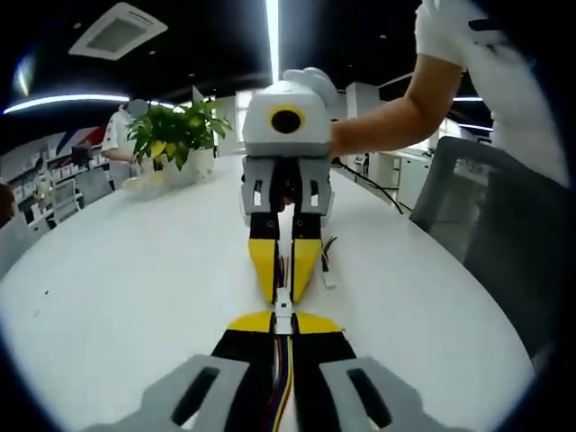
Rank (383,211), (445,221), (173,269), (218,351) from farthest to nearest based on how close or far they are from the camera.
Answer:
(383,211) → (445,221) → (173,269) → (218,351)

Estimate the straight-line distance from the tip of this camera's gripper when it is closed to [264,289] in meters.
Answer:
0.018

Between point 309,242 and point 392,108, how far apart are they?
26.4cm

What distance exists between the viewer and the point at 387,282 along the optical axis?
0.516 feet

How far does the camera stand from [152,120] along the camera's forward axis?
41.8 centimetres

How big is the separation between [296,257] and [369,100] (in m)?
5.489

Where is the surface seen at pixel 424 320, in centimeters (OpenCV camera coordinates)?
(11.2, 7.8, 10.8)

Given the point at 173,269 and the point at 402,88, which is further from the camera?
the point at 402,88

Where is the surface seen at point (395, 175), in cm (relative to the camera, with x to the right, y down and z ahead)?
(222.6, -99.8, 329.6)

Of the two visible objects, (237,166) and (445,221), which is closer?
(445,221)

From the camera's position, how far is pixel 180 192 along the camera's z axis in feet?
1.686

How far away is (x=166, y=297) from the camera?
14.4 cm

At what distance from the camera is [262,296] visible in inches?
6.01

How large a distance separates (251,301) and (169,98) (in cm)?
603.3

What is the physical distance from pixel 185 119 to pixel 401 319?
67.4 cm

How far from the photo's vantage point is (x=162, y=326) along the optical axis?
0.114 meters

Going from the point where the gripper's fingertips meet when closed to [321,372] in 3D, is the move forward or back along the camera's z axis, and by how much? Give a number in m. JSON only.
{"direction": "back", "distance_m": 0.066}

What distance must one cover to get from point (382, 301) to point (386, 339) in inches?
1.54

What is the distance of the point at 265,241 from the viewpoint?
144 millimetres

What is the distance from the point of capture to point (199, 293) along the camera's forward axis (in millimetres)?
153

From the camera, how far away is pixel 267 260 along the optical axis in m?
0.141

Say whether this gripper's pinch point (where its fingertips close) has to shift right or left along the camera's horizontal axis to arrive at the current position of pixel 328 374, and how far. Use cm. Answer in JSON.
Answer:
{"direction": "right", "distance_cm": 1.9}

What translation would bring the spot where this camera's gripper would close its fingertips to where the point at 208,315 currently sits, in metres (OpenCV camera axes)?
(-0.059, 0.023, 0.007)

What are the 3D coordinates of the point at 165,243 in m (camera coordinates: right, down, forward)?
(-0.175, 0.028, 0.236)

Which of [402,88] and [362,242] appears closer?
[362,242]

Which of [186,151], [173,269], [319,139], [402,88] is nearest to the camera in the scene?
[319,139]

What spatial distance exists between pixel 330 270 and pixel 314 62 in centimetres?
460.0
